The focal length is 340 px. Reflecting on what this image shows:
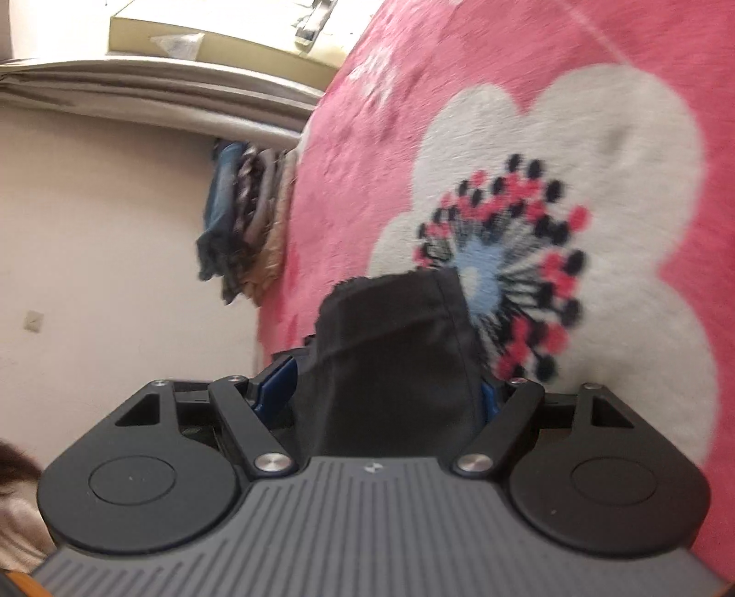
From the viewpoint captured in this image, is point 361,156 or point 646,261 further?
point 361,156

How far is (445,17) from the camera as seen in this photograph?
0.792ft

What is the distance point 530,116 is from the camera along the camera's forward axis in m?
0.152

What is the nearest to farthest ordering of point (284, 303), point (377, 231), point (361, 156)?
point (377, 231), point (361, 156), point (284, 303)

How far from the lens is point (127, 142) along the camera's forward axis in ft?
4.402

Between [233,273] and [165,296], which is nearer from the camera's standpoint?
[233,273]

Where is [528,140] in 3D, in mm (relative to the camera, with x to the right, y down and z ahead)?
(77, -73, 151)

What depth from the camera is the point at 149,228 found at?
129.8cm

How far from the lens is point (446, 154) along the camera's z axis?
0.215 metres

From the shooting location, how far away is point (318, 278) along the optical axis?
403 mm

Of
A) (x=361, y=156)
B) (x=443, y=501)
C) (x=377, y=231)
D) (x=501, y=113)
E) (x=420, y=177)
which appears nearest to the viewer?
(x=443, y=501)

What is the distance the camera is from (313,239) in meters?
0.453

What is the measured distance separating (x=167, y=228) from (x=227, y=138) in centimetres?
49.3

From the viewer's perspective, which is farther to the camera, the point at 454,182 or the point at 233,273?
the point at 233,273

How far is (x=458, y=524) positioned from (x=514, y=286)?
0.390ft

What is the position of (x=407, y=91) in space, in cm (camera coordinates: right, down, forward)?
(3.0, -17.8, 28.2)

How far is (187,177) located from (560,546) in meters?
1.819

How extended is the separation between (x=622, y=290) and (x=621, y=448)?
0.065 metres

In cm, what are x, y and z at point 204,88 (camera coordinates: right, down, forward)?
(-79.8, -91.1, 126.8)

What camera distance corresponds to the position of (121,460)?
0.046 metres

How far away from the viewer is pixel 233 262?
556 millimetres

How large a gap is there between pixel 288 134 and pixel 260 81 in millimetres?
334
